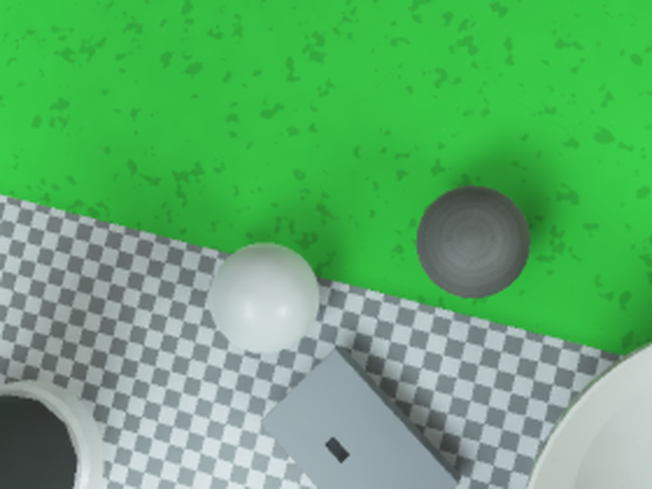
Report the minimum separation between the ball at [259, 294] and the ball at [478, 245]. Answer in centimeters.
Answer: 5.4 centimetres
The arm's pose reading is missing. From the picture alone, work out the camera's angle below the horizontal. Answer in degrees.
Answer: 78°
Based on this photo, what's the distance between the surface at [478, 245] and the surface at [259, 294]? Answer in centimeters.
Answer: 10.7 centimetres
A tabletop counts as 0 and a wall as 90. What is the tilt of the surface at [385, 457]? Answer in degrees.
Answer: 0°
